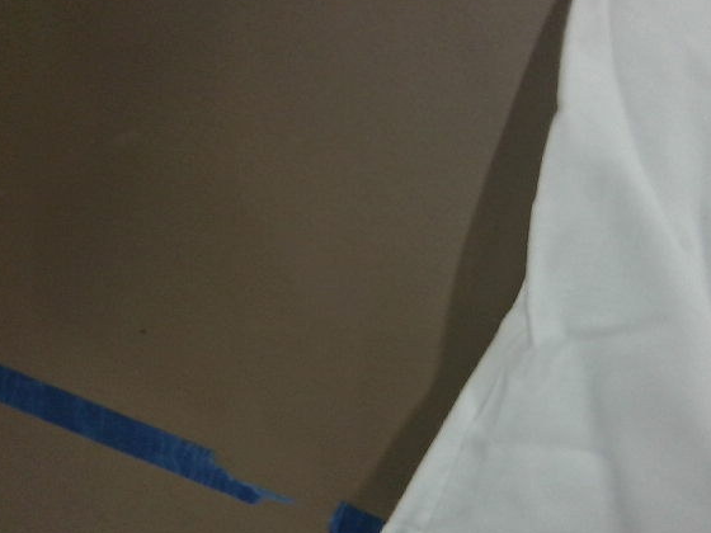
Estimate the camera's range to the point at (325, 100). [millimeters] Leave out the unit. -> 163
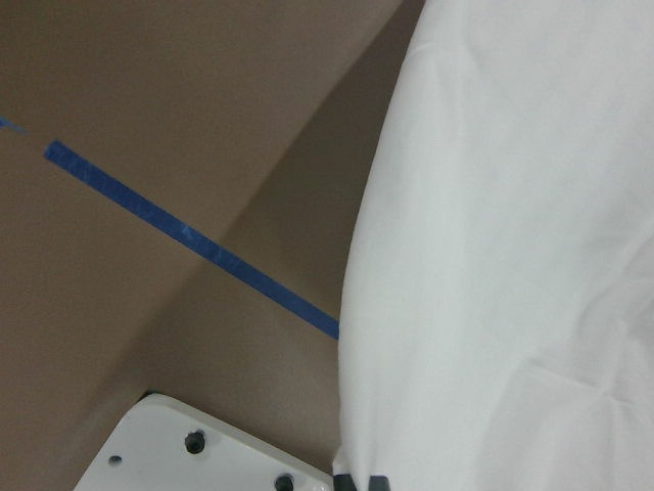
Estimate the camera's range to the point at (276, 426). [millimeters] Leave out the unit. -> 306
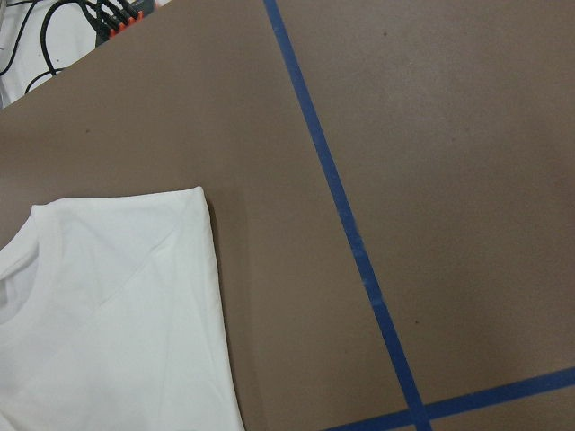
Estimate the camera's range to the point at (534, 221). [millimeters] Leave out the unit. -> 270
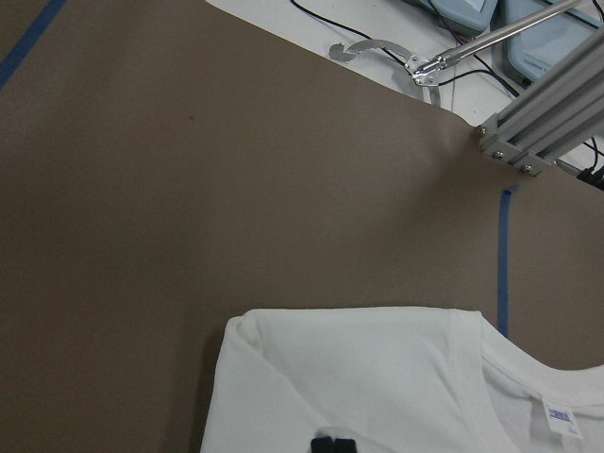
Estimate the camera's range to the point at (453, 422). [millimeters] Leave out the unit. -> 300
